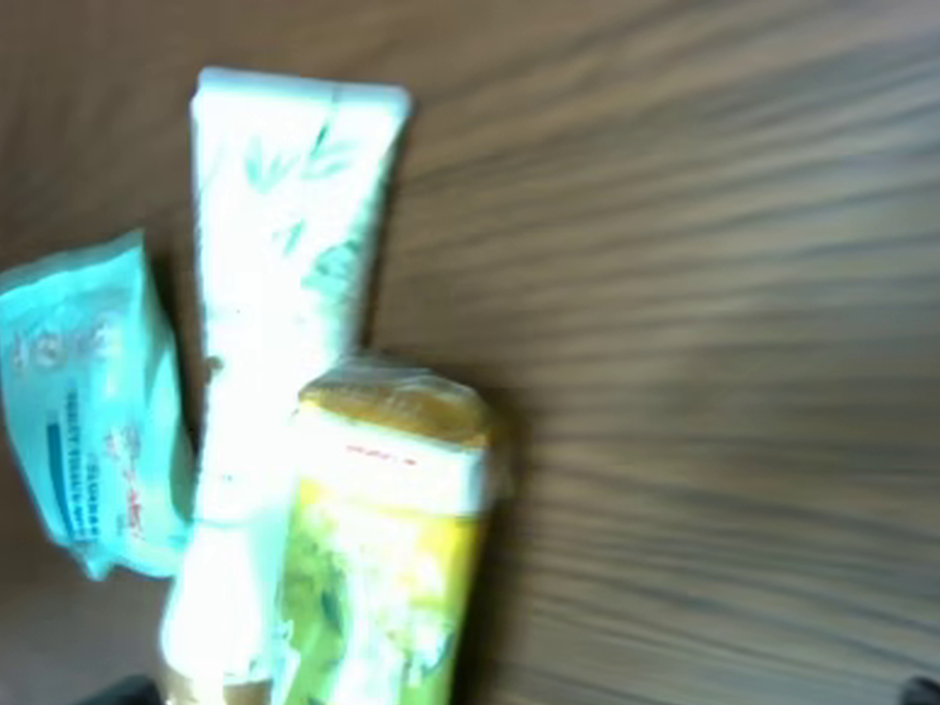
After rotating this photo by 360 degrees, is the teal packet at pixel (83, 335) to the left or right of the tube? left
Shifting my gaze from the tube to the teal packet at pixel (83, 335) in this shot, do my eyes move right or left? left
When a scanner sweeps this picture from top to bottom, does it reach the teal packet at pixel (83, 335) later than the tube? yes
